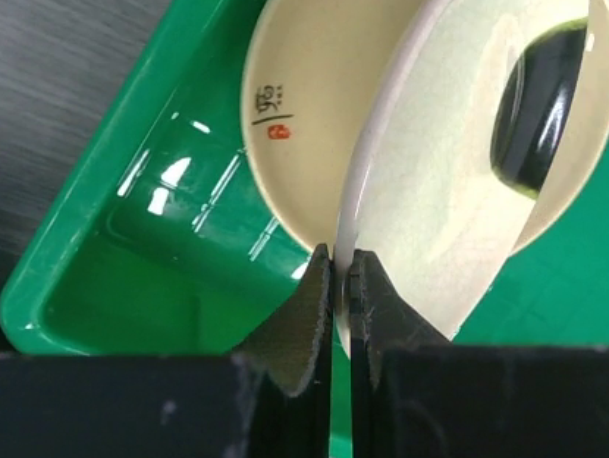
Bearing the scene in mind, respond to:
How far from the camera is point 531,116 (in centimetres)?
19.3

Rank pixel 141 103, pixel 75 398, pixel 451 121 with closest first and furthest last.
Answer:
pixel 75 398 → pixel 141 103 → pixel 451 121

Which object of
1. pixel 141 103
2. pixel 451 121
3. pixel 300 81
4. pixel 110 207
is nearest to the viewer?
pixel 141 103

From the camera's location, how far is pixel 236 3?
197mm

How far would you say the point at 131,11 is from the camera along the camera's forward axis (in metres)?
0.197

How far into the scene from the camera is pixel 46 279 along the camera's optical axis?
16.9cm

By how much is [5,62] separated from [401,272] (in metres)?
0.149

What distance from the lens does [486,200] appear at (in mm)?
203

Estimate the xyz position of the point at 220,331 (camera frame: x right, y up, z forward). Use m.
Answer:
(-0.031, -0.038, 0.226)

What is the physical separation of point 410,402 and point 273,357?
50 mm

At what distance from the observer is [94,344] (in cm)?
18.3

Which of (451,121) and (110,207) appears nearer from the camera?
(451,121)

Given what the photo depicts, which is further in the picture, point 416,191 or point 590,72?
point 590,72

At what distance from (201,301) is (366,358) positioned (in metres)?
0.163

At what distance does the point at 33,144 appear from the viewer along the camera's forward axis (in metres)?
0.211

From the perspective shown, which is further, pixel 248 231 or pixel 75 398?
pixel 248 231

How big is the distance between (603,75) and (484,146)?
0.064 metres

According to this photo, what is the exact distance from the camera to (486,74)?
0.172 m

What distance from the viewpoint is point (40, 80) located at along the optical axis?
20.2 centimetres

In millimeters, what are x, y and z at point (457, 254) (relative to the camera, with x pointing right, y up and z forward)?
(55, -9, 205)

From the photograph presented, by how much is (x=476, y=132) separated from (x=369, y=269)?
0.258 ft

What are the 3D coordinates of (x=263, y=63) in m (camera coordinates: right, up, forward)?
(-0.013, 0.053, 0.184)

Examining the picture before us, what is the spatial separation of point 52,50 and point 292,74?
8.2 centimetres
